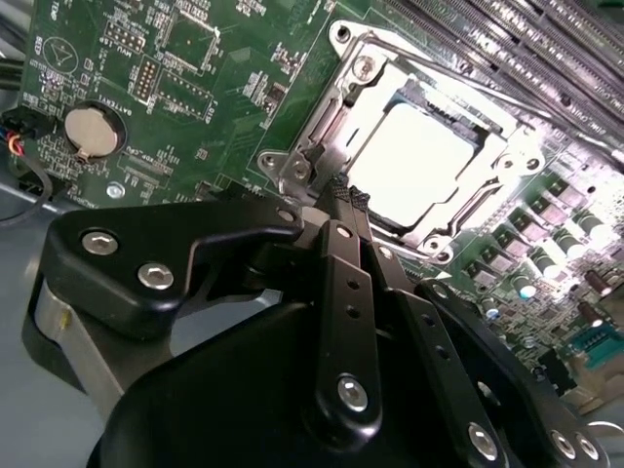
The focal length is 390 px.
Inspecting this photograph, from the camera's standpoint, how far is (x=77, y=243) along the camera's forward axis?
0.070m

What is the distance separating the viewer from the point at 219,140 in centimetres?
15.7

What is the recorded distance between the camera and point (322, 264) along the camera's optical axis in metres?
0.098

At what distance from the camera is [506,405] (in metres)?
0.089

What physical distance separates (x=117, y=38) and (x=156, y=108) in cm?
2.6

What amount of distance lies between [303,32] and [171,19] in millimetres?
46

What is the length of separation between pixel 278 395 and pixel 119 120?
13.3cm

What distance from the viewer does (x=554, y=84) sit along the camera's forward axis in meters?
0.140

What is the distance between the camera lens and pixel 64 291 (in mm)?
69

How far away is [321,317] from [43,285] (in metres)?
0.053

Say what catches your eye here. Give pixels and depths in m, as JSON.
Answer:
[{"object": "cpu", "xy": [419, 164], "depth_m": 0.152}, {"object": "metal-framed socket", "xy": [343, 93], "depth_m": 0.142}, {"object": "green motherboard", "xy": [225, 88], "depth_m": 0.145}]

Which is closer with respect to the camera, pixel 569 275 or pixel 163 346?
pixel 163 346

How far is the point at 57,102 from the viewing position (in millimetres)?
149

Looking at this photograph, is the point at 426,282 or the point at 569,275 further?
the point at 569,275

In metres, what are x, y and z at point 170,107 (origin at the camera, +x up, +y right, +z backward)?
(0.048, -0.054, -0.150)

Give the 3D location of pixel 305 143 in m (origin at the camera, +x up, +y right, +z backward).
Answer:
(0.034, -0.002, -0.151)

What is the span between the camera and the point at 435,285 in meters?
0.122
